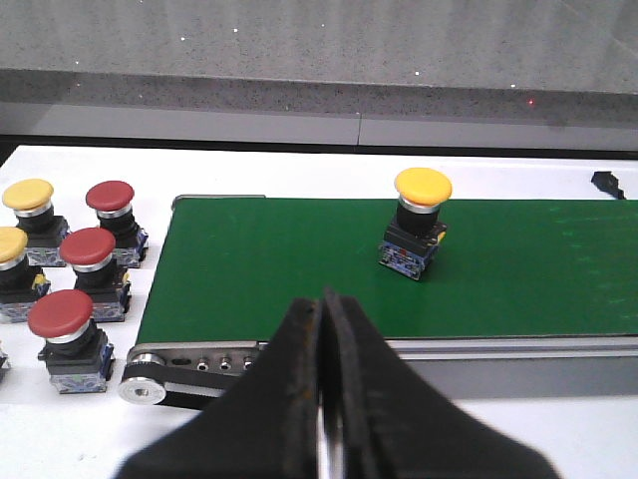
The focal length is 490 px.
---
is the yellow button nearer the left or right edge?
Right

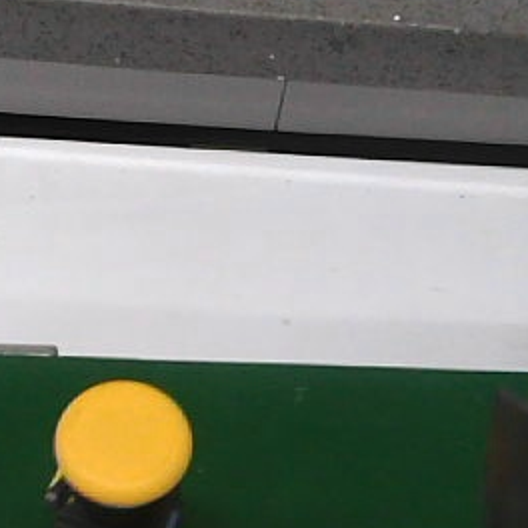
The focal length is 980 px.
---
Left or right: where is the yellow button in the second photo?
Left

